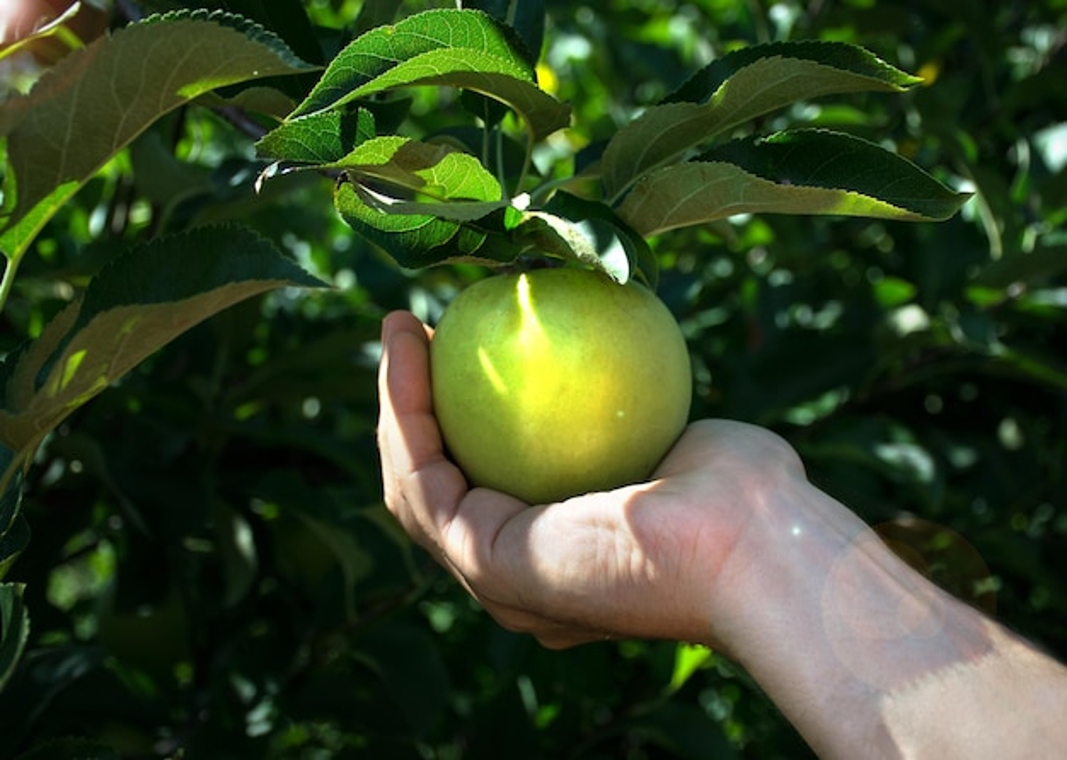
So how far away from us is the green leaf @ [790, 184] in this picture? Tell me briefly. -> Roughly 542 mm from the viewpoint.
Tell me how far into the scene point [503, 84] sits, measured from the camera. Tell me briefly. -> I'd estimate 546 mm.
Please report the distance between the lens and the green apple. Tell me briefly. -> Somewhere near 564 mm.
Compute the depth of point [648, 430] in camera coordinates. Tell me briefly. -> 586 mm.
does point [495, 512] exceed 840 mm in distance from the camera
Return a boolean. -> False
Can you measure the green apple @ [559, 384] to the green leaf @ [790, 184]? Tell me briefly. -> About 90 mm, straight-line.
